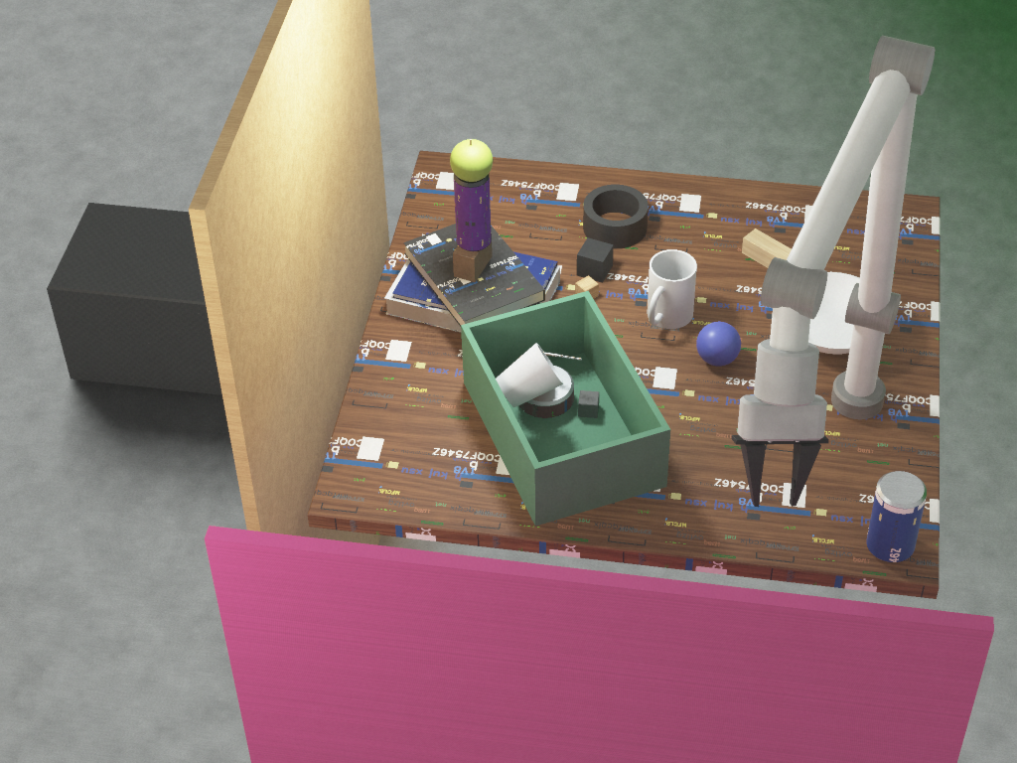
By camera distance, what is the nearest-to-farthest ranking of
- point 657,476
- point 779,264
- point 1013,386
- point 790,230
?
1. point 779,264
2. point 657,476
3. point 790,230
4. point 1013,386

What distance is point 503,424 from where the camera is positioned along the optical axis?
263.2 centimetres

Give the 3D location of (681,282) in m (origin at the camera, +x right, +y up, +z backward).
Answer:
(0.261, 0.149, -2.811)

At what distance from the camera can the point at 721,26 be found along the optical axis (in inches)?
186.36

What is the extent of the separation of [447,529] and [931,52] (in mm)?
926

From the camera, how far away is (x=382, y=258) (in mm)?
3329

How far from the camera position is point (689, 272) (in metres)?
2.87

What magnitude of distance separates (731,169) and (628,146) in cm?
25.2

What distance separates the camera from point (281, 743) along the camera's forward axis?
245.1cm

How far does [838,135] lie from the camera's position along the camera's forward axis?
441.8 cm

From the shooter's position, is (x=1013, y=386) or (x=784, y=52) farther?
(x=784, y=52)

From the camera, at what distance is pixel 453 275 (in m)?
2.87

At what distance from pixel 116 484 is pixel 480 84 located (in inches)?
57.71

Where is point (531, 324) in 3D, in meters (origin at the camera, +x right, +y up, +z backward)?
(0.034, 0.084, -2.758)

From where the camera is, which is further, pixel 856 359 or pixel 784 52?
pixel 784 52

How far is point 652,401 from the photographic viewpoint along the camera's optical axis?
2606 mm

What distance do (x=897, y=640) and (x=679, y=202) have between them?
3.828 ft
